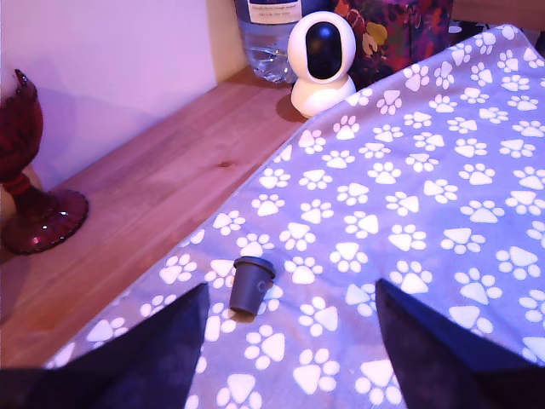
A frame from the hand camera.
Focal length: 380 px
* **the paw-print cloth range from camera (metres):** 0.374
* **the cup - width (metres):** 0.028
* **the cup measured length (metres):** 0.043
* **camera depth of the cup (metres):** 0.301
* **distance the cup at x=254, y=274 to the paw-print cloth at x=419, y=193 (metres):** 0.185
